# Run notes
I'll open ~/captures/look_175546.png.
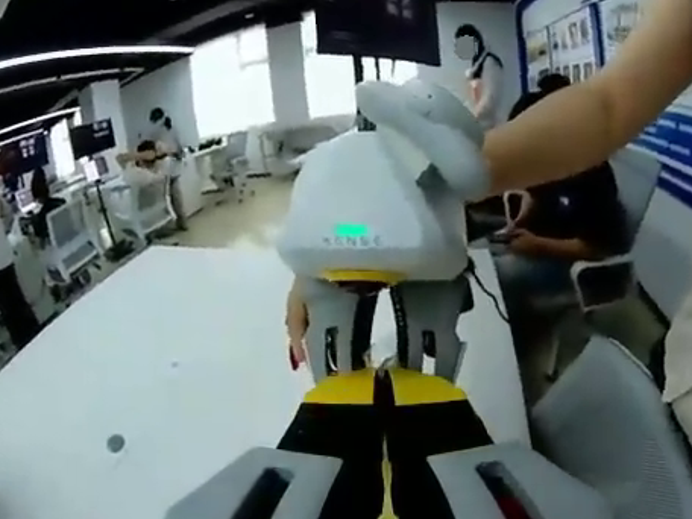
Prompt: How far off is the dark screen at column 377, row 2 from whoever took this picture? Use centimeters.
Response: 66.5 cm

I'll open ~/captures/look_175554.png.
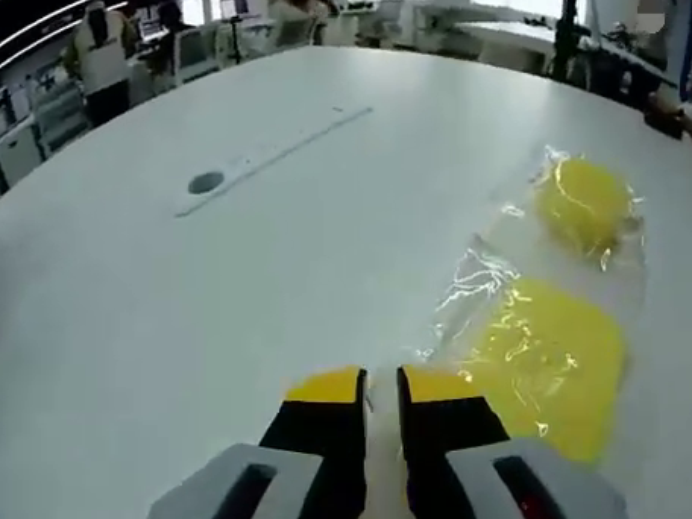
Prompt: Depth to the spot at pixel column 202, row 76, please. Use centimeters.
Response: 212.9 cm

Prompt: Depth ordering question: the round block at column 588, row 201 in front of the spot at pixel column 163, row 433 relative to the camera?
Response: no

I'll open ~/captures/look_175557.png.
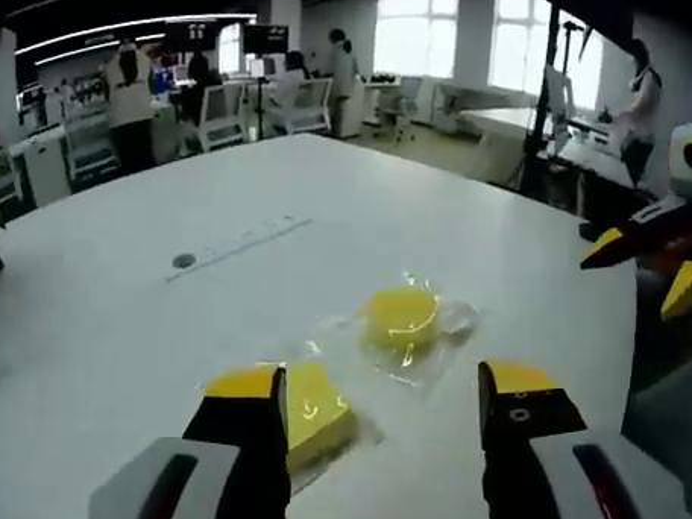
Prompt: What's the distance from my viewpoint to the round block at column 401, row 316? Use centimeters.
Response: 33.4 cm

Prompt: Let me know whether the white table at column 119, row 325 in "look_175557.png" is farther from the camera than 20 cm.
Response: yes

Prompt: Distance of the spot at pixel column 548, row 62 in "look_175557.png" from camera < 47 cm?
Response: no

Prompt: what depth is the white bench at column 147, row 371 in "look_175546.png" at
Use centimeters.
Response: 52.5 cm

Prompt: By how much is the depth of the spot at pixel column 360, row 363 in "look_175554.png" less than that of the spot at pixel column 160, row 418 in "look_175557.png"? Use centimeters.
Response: 8.8 cm

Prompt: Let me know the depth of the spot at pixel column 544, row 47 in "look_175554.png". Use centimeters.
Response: 137.2 cm

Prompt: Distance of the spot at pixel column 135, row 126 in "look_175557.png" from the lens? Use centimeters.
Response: 212.3 cm

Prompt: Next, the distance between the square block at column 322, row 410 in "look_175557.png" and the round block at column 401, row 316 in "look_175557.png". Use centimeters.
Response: 13.8 cm

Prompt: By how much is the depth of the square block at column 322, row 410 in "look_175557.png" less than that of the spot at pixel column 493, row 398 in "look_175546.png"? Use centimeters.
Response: 16.2 cm

